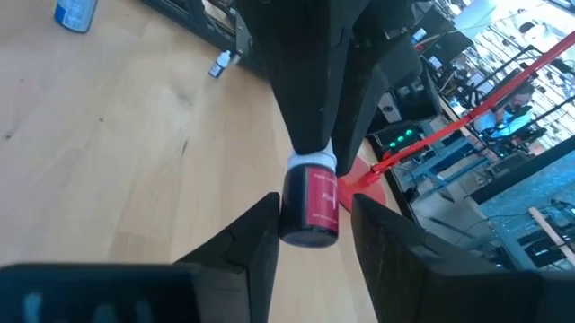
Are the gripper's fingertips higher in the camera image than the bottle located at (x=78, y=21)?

No.

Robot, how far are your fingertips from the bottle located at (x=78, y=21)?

0.381 m.

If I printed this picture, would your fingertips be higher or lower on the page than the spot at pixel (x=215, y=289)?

Higher.

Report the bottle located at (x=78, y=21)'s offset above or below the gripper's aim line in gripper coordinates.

Up: 0.091 m.

